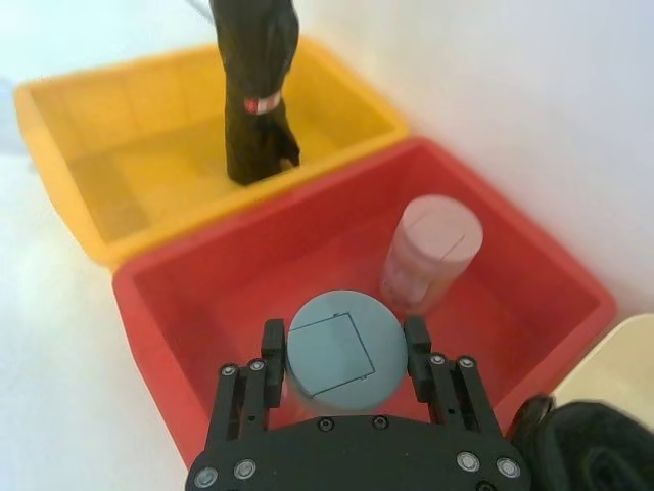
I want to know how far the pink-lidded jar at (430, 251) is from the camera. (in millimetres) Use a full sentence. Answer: Relative to the camera, the pink-lidded jar at (430, 251) sits at a depth of 227 mm.
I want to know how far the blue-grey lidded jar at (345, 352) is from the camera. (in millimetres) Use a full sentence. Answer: Relative to the camera, the blue-grey lidded jar at (345, 352) sits at a depth of 162 mm.
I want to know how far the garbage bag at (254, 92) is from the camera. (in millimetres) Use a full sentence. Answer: Relative to the camera, the garbage bag at (254, 92) sits at a depth of 262 mm.
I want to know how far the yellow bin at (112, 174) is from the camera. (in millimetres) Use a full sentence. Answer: Relative to the camera, the yellow bin at (112, 174) sits at a depth of 334 mm.
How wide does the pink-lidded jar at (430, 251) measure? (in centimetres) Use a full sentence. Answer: The breadth of the pink-lidded jar at (430, 251) is about 5 cm.
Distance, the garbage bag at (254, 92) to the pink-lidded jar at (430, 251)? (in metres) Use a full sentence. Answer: The direct distance between the garbage bag at (254, 92) and the pink-lidded jar at (430, 251) works out to 0.15 m.
